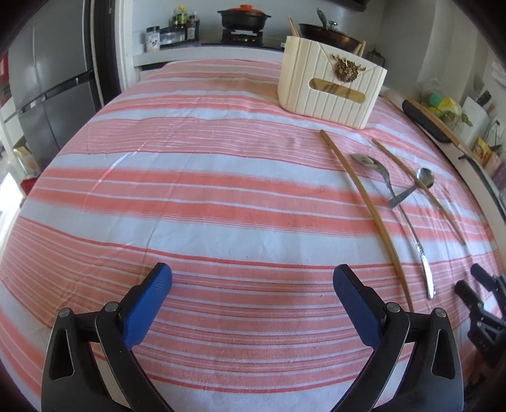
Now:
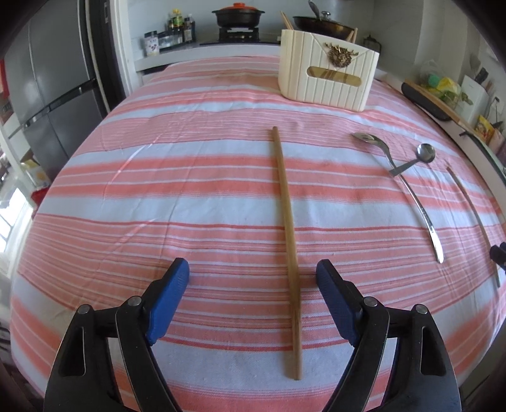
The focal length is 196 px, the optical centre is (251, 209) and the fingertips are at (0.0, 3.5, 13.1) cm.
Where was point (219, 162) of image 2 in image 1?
[206, 181]
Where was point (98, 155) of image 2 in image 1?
[81, 158]
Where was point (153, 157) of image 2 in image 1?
[136, 167]
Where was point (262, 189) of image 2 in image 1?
[250, 216]
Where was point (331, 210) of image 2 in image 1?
[325, 244]
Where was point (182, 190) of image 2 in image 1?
[163, 212]
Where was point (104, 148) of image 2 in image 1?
[88, 151]
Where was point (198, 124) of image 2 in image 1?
[188, 133]
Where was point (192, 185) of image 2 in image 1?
[174, 206]
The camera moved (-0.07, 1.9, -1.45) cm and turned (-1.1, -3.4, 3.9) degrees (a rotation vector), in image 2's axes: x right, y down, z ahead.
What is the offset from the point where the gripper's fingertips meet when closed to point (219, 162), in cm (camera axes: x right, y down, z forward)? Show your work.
Match in image 1: (206, 181)
Lens distortion: small
Without the rotation = (206, 181) rotated by (1.1, 3.4, -3.9) degrees = (216, 180)
Disparity in y = 180 - 162 = 18 px
Pixels from centre = 180 - 209 = -29 px
Depth = (focal length * move down - pixels from centre * move ahead) / disparity = (196 * 1.9 - (-29) * (-1.45)) / 18 = (372.4 - 42.05) / 18 = 330.35 / 18 = 18.4 cm
Right of the camera = (x - centre x) * depth / focal length = (219 - 251) * 18.4 / 196 = -3.0 cm
Down from the camera = (y - centre y) * depth / focal length = (162 - 209) * 18.4 / 196 = -4.4 cm
Offset = (right, down, depth) - fingertips = (-3.0, -4.4, 18.4) - (0.0, 3.5, 13.1) = (-3.0, -7.9, 5.3) cm
Between the fingers? no
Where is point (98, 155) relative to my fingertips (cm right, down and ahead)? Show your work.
Match in image 1: (81, 158)
Lens distortion: too large to triangulate
Depth by eye ≈ 19.1 cm
Right of the camera ≈ -20.1 cm
Down from the camera ≈ -7.1 cm
Offset = (right, down, depth) - fingertips = (-20.1, -7.1, 19.1) - (0.0, 3.5, 13.1) = (-20.1, -10.6, 6.0) cm
Between the fingers? no
